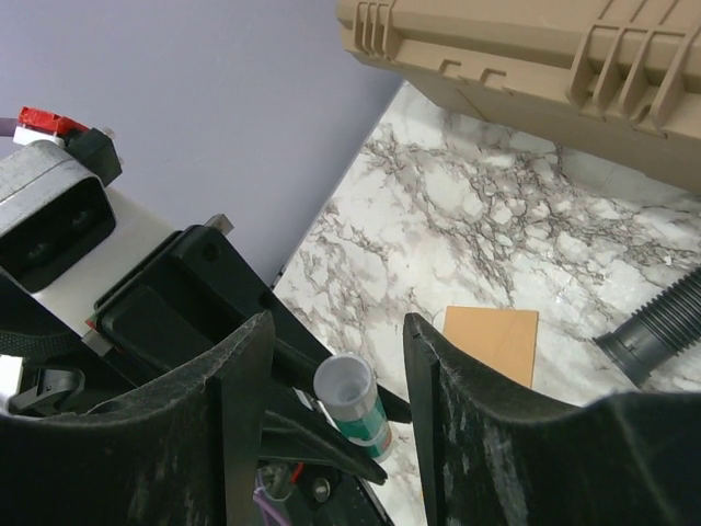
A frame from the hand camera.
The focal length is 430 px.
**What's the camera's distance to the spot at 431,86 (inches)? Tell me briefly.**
20.4 inches from the camera.

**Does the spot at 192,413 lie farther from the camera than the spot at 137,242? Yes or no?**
no

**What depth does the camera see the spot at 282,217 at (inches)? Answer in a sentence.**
The camera is 30.0 inches from the spot at 282,217.

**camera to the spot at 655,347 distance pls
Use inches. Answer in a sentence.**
I'd say 13.3 inches.

